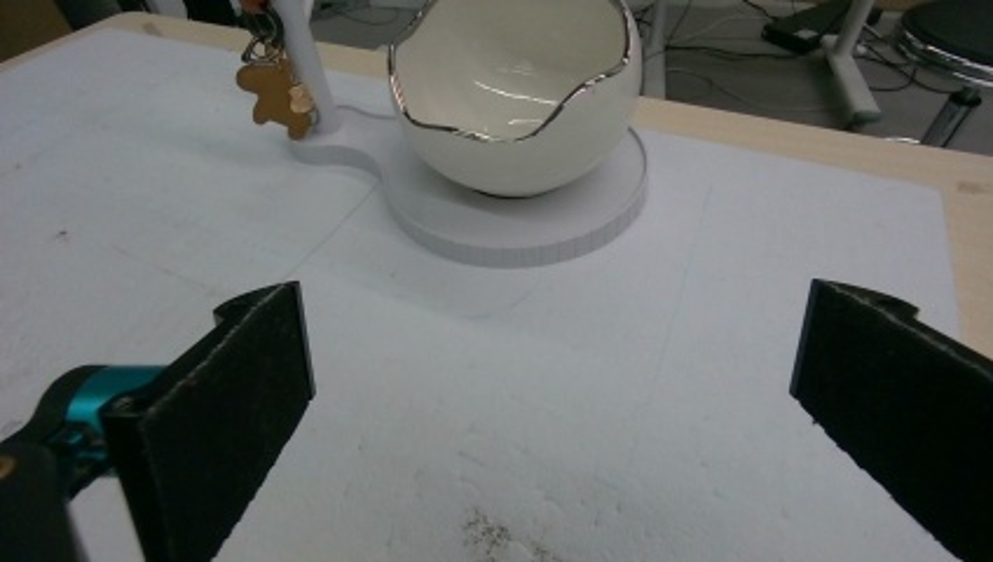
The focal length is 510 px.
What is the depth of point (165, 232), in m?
0.317
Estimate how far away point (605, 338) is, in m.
0.246
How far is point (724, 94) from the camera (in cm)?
160.2
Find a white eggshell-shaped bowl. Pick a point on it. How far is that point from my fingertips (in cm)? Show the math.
Where the fingertips would meet: at (536, 319), depth ≈ 11.2 cm
White eggshell-shaped bowl: at (516, 99), depth ≈ 32.4 cm
Forward = object depth − fingertip depth = 32.4 − 11.2 = 21.2 cm
Right of the fingertips ≈ 0.5 cm
Down from the fingertips ≈ -12.5 cm
Straight-line distance = √(forward² + right² + down²) = √(21.2² + 0.5² + (-12.5)²) = 24.6 cm
